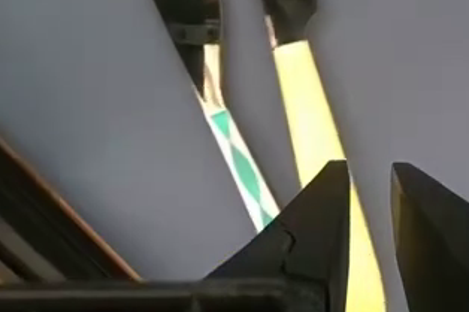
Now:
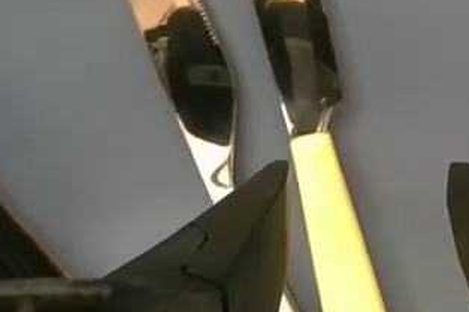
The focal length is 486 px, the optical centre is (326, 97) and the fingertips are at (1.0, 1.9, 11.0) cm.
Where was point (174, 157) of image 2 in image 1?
[166, 79]
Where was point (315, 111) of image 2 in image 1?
[295, 24]
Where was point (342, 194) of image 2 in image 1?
[321, 96]
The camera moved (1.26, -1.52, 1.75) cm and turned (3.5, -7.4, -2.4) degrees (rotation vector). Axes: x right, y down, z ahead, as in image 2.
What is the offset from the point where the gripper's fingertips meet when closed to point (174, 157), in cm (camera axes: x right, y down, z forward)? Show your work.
Same point in image 1: (166, 79)
Lens distortion: small
Corrected for the turn = (166, 79) rotated by (-3.5, 7.4, 2.4) degrees = (233, 104)
Parallax in x = 233 - 174 = 59 px
Pixels from centre = 233 - 326 = -93 px
Depth = (focal length * move right - pixels from centre * move ahead) / parallax = (486 * 1.26 - (-93) * 1.75) / 59 = (612.36 - (-162.75)) / 59 = 775.11 / 59 = 13.1 cm
Right of the camera = (x - centre x) * depth / focal length = (174 - 326) * 13.1 / 486 = -4.1 cm
Down from the camera = (y - centre y) * depth / focal length = (157 - 97) * 13.1 / 486 = 1.6 cm
From the fingertips = (right, down, depth) - fingertips = (-4.1, 1.6, 13.1) - (1.0, 1.9, 11.0) = (-5.1, -0.3, 2.1) cm
Between the fingers? no
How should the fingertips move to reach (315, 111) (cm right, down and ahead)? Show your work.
Same point in image 1: (295, 24)
Lens distortion: small
Corrected for the turn = (295, 24) rotated by (-3.5, 7.4, 2.4) degrees = (360, 54)
Parallax in y = 54 - 111 = -57 px
Pixels from centre = 54 - 97 = -43 px
Depth = (focal length * move down - pixels from centre * move ahead) / parallax = (486 * (-1.52) - (-43) * 1.75) / (-57) = (-738.72 - (-75.25)) / (-57) = -663.47 / (-57) = 11.6 cm
Right of the camera = (x - centre x) * depth / focal length = (315 - 326) * 11.6 / 486 = -0.3 cm
Down from the camera = (y - centre y) * depth / focal length = (111 - 97) * 11.6 / 486 = 0.3 cm
From the fingertips = (right, down, depth) - fingertips = (-0.3, 0.3, 11.6) - (1.0, 1.9, 11.0) = (-1.3, -1.6, 0.6) cm
Between the fingers? maybe
